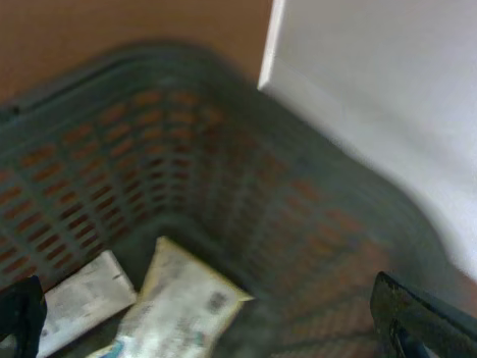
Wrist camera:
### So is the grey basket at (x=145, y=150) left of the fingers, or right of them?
left

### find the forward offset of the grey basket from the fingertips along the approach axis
26.9 centimeters

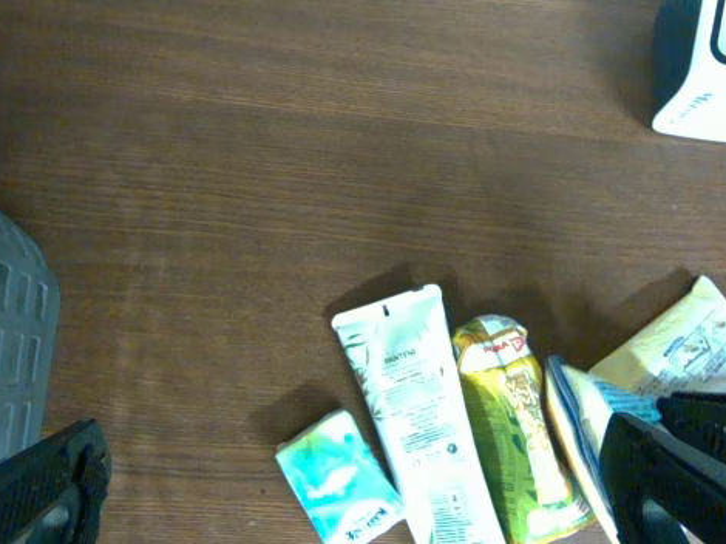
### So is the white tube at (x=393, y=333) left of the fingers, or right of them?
right

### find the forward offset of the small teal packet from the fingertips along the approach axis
14.1 centimeters

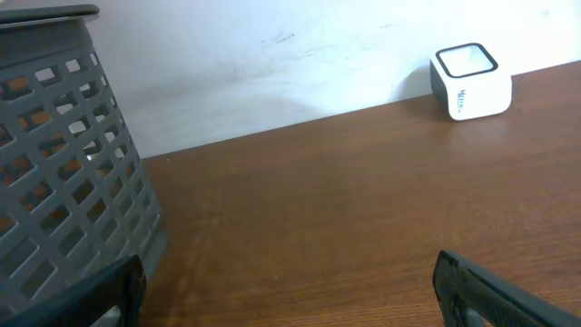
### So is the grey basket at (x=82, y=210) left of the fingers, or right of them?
left

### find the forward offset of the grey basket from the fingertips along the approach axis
13.3 centimeters

